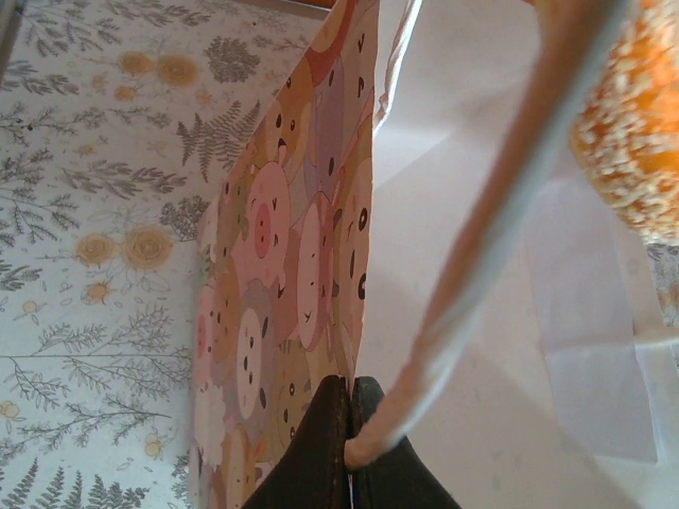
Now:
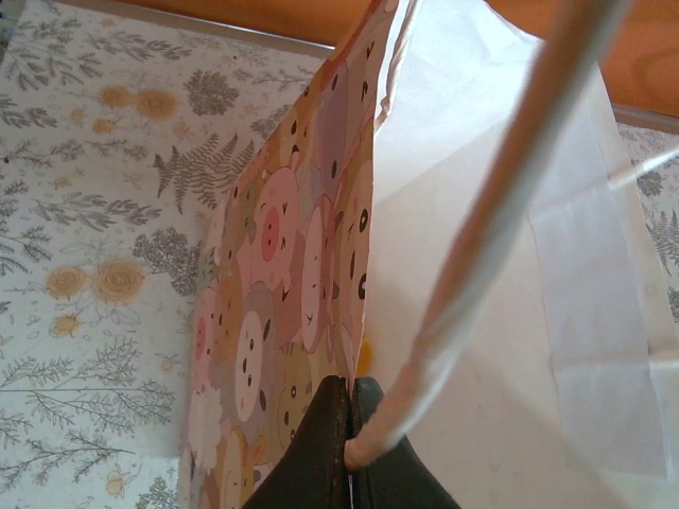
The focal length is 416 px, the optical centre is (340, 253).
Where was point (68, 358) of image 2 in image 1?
[101, 325]
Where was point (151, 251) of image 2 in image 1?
[178, 219]
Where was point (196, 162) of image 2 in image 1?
[220, 130]
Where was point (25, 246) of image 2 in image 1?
[54, 214]
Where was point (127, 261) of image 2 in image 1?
[155, 229]
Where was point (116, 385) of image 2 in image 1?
[149, 351]
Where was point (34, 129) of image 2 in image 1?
[56, 97]
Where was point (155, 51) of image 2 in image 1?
[173, 16]
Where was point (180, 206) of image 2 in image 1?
[205, 174]
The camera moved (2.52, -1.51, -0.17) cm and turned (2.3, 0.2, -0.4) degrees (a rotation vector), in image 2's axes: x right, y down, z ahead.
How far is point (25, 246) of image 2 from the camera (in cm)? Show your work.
Match in image 1: (54, 214)
Lens distortion: small
With the camera's turn undone = (54, 214) rotated by (-2.3, -0.2, 0.4) degrees = (53, 229)
Disparity in x = 53 - 25 = 28 px
Pixels from centre = 53 - 340 = -287 px
Depth = (focal length × move right - pixels from centre × move ahead) / disparity = (416 × 2.52 - (-287) × (-0.17)) / 28 = (1048.32 - 48.79) / 28 = 999.53 / 28 = 35.7 cm
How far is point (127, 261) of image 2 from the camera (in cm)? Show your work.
Match in image 1: (155, 229)
Lens distortion: small
With the camera's turn undone = (155, 229) rotated by (-2.3, -0.2, 0.4) degrees = (154, 244)
Disparity in x = 154 - 127 = 27 px
Pixels from centre = 154 - 340 = -186 px
Depth = (focal length × move right - pixels from centre × move ahead) / disparity = (416 × 2.52 - (-186) × (-0.17)) / 27 = (1048.32 - 31.62) / 27 = 1016.7 / 27 = 37.7 cm
